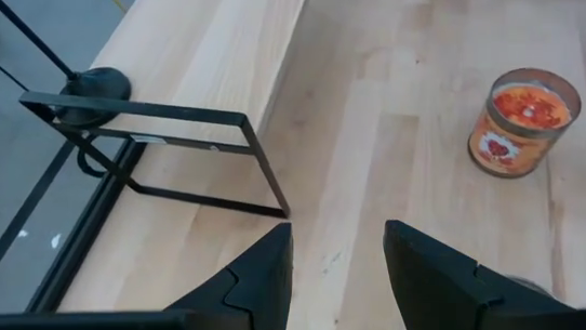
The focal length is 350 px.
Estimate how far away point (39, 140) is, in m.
1.71
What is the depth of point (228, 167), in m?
0.44
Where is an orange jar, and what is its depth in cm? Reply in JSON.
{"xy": [532, 108], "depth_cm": 32.9}
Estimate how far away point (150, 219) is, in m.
0.42
